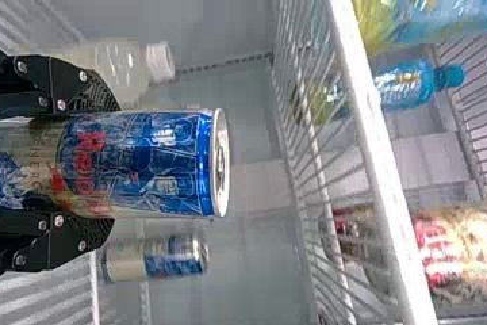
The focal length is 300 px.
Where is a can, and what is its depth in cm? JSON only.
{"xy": [135, 164], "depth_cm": 12.3}
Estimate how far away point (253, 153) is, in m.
0.542
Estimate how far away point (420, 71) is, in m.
0.354
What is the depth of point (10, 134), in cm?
13.9
